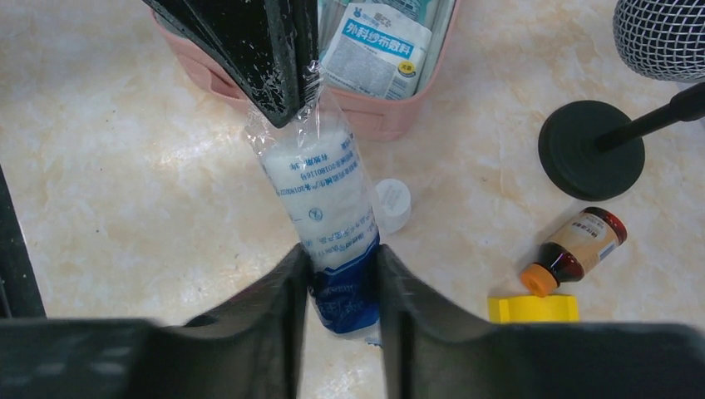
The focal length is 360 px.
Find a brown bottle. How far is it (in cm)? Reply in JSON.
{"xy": [589, 237], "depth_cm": 32.7}
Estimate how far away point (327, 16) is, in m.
0.366
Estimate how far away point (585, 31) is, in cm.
41.5
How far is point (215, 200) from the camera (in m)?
0.355
